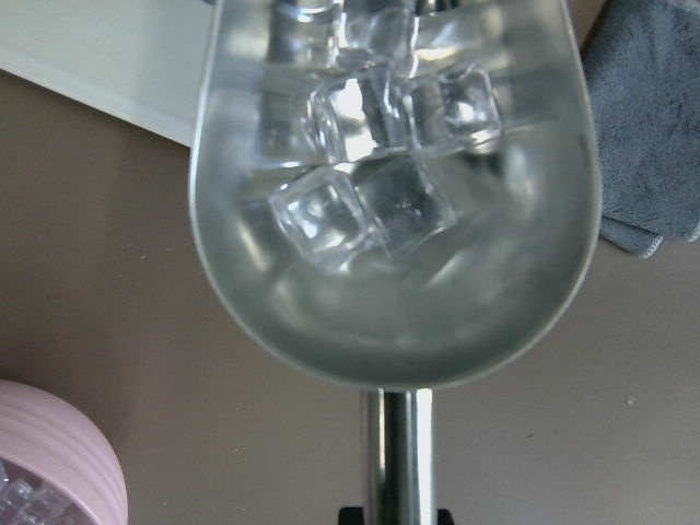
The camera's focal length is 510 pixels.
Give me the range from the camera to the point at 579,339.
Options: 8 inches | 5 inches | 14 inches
14 inches
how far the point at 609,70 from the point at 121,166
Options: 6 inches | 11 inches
11 inches
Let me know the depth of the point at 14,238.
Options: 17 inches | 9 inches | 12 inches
12 inches
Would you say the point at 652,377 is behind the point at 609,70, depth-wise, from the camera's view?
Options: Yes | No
Yes
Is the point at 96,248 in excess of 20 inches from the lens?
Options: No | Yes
No
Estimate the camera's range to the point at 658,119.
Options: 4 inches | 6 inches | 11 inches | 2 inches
11 inches
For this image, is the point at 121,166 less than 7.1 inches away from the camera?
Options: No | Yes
No
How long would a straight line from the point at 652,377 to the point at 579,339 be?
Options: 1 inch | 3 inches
3 inches
